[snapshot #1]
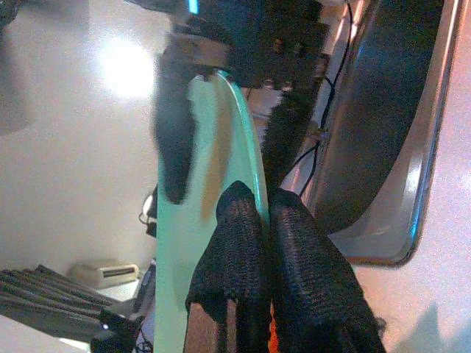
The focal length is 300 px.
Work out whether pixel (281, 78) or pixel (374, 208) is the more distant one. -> pixel (374, 208)
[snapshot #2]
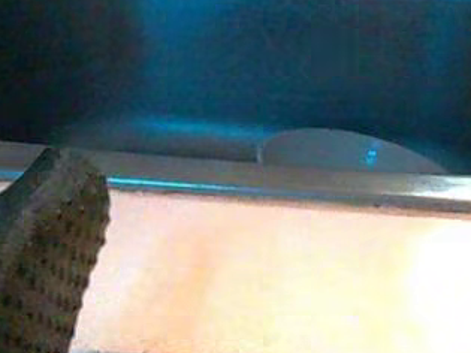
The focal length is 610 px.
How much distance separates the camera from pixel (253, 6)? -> 0.525 m
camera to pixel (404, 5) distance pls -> 0.505 m
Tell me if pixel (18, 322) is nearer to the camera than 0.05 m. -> no
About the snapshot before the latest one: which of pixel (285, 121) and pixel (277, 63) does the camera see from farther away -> pixel (285, 121)
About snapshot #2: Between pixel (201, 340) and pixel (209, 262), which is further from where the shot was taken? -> pixel (209, 262)
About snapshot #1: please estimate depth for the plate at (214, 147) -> 0.160 m
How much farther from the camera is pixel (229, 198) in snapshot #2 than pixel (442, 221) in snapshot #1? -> 0.049 m
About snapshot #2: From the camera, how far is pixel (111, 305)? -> 0.148 m
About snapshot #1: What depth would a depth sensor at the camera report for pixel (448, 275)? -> 0.125 m
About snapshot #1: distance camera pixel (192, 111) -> 0.141 m
